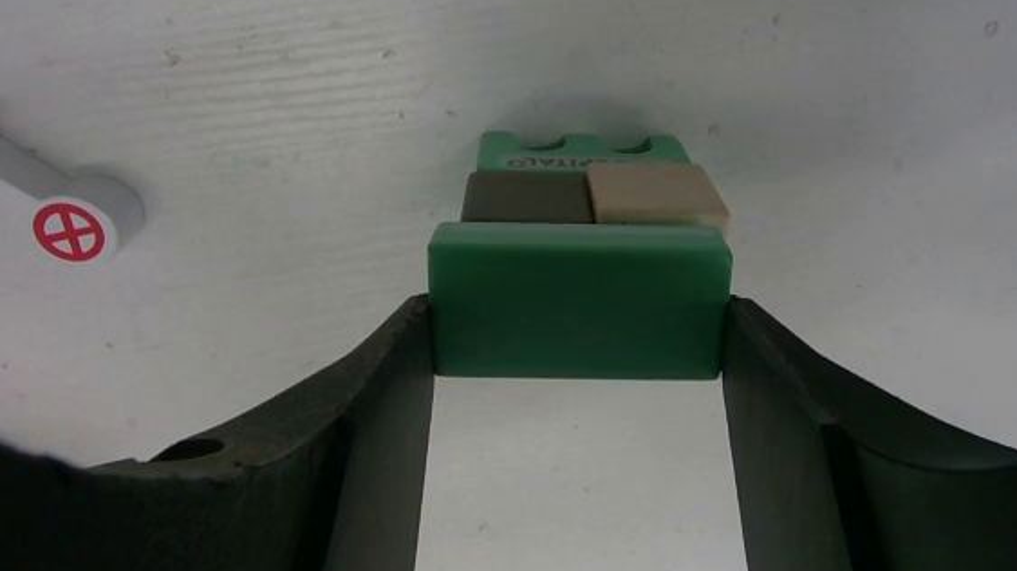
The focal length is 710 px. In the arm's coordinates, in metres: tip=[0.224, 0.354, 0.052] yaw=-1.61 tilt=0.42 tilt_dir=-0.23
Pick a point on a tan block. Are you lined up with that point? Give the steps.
Tan block: at (662, 194)
Going straight down, the gripper lands at: (585, 282)
Gap right in the image ≈ 0.019 m
Gap up in the image ≈ 0.011 m
Image right, in the arm's axes = (cos(yaw), sin(yaw)) = (cos(-1.61), sin(-1.61)) = (-0.039, -0.999)
Image up, in the arm's axes = (-sin(yaw), cos(yaw)) = (0.999, -0.039)
Move = gap right · image right + gap up · image up = 0.019 · (-0.039, -0.999) + 0.011 · (0.999, -0.039) = (0.010, -0.019) m
Goal = tip + move = (0.224, 0.354) + (0.010, -0.019) = (0.234, 0.335) m
Distance to move = √(0.010² + (-0.019)²) = 0.021 m
Lined up (within 0.02 m)? 0.021 ≥ 0.02, so no
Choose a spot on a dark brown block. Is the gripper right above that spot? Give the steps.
Dark brown block: at (526, 197)
Going straight down, the gripper lands at: (585, 282)
Gap right in the image ≈ -0.012 m
Gap up in the image ≈ 0.012 m
Image right, in the arm's axes = (cos(yaw), sin(yaw)) = (cos(-1.61), sin(-1.61)) = (-0.039, -0.999)
Image up, in the arm's axes = (-sin(yaw), cos(yaw)) = (0.999, -0.039)
Move = gap right · image right + gap up · image up = -0.012 · (-0.039, -0.999) + 0.012 · (0.999, -0.039) = (0.012, 0.012) m
Goal = tip + move = (0.224, 0.354) + (0.012, 0.012) = (0.236, 0.366) m
Distance to move = √(0.012² + 0.012²) = 0.017 m
Lined up (within 0.02 m)? 0.017 < 0.02, so yes
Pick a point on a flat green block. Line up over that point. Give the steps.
Flat green block: at (578, 300)
Going straight down, the gripper lands at: (585, 282)
Gap right in the image ≈ -0.002 m
Gap up in the image ≈ 0.004 m
Image right, in the arm's axes = (cos(yaw), sin(yaw)) = (cos(-1.61), sin(-1.61)) = (-0.039, -0.999)
Image up, in the arm's axes = (-sin(yaw), cos(yaw)) = (0.999, -0.039)
Move = gap right · image right + gap up · image up = -0.002 · (-0.039, -0.999) + 0.004 · (0.999, -0.039) = (0.004, 0.002) m
Goal = tip + move = (0.224, 0.354) + (0.004, 0.002) = (0.228, 0.356) m
Distance to move = √(0.004² + 0.002²) = 0.004 m
Lined up before the move (within 0.02 m)? 0.004 < 0.02, so yes
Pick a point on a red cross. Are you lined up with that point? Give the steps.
Red cross: at (73, 232)
Going straight down, the gripper lands at: (585, 282)
Gap right in the image ≈ -0.136 m
Gap up in the image ≈ -0.011 m (measured parallel to the ground, though from here the point appears above the landing spot)
Image right, in the arm's axes = (cos(yaw), sin(yaw)) = (cos(-1.61), sin(-1.61)) = (-0.039, -0.999)
Image up, in the arm's axes = (-sin(yaw), cos(yaw)) = (0.999, -0.039)
Move = gap right · image right + gap up · image up = -0.136 · (-0.039, -0.999) + (-0.011) · (0.999, -0.039) = (-0.006, 0.136) m
Goal = tip + move = (0.224, 0.354) + (-0.006, 0.136) = (0.218, 0.490) m
Distance to move = √((-0.006)² + 0.136²) = 0.136 m
Lined up (within 0.02 m)? 0.136 ≥ 0.02, so no
